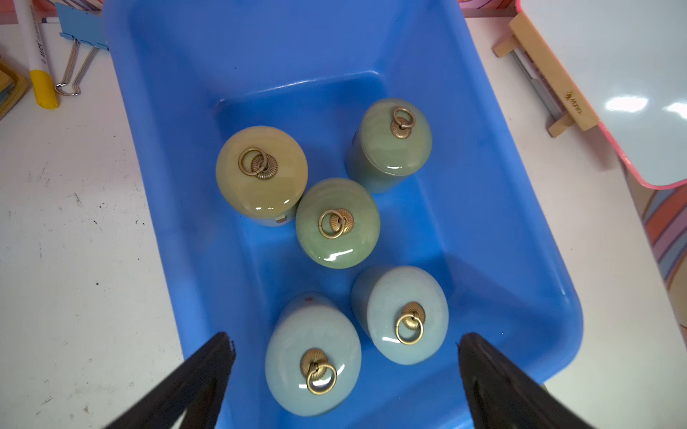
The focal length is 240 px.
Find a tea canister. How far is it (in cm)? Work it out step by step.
Location: (261, 172)
Endpoints: (245, 215), (278, 129)
Size in pixels = √((278 − 245)² + (215 − 129)²) = 92 px
Physical size ≈ 7.9 cm
Distance = focal length × physical size ÷ size in pixels = 240 × 7.9 ÷ 92 = 20.6 cm
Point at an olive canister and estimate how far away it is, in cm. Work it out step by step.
Location: (337, 216)
Endpoints: (338, 178), (338, 268)
Size in pixels = 268 − 178 = 90 px
Physical size ≈ 7.8 cm
Distance = focal length × physical size ÷ size in pixels = 240 × 7.8 ÷ 90 = 20.8 cm
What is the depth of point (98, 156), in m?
0.27
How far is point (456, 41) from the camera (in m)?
0.24
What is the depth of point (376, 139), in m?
0.24
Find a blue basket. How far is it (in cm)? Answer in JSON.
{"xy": [223, 66], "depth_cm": 27.0}
